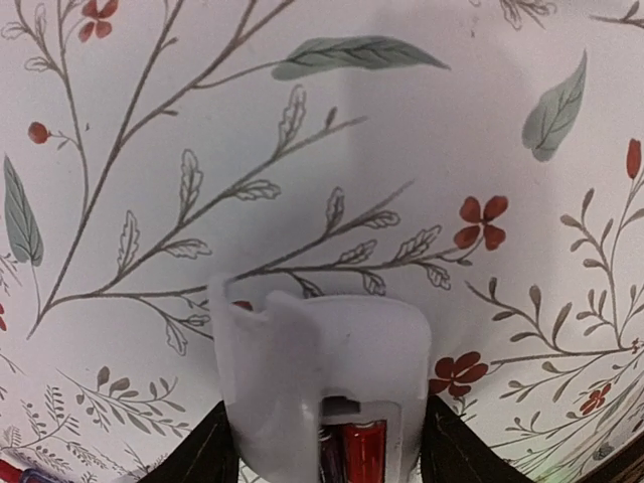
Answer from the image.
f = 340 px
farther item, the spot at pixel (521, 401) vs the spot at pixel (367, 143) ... The spot at pixel (521, 401)
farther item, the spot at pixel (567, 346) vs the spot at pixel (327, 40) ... The spot at pixel (567, 346)
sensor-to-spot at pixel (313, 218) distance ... 0.073 meters
